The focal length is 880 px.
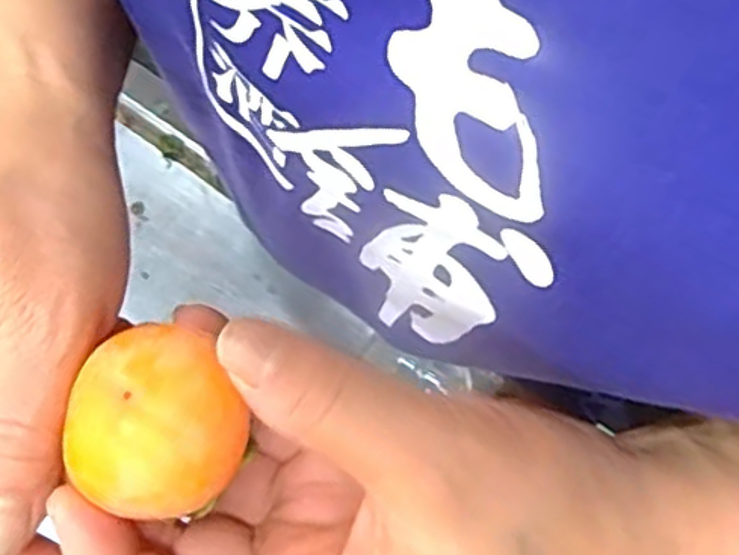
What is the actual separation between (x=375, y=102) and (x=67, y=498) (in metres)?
0.12

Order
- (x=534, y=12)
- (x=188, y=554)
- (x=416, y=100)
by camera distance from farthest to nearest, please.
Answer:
(x=188, y=554), (x=416, y=100), (x=534, y=12)

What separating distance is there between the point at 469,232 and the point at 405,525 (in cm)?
6.9

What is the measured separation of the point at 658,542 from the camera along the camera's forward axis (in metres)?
0.21

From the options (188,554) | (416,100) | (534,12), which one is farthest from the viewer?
(188,554)

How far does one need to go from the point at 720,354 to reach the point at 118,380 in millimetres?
132

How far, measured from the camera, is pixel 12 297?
201mm

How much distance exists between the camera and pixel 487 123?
0.615ft

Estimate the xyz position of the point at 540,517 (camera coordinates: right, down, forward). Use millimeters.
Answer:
(38, 54, 199)

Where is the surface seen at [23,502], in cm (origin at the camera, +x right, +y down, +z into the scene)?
(-8.4, 5.4, 20.3)

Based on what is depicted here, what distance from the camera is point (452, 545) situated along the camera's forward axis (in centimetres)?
19.5

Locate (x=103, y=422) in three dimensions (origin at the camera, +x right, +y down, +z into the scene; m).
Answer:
(-0.061, 0.033, 0.194)

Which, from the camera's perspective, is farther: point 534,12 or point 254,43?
point 254,43

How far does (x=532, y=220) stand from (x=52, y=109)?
0.416ft

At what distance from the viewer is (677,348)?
198 millimetres

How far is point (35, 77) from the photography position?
0.23m

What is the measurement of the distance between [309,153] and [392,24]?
1.86 inches

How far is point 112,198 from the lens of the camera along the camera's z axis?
8.99 inches

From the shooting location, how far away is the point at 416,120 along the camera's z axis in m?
0.20

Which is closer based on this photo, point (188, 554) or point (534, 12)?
point (534, 12)

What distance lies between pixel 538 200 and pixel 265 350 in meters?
0.07

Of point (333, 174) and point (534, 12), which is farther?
point (333, 174)

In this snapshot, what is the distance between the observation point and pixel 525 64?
0.18 metres
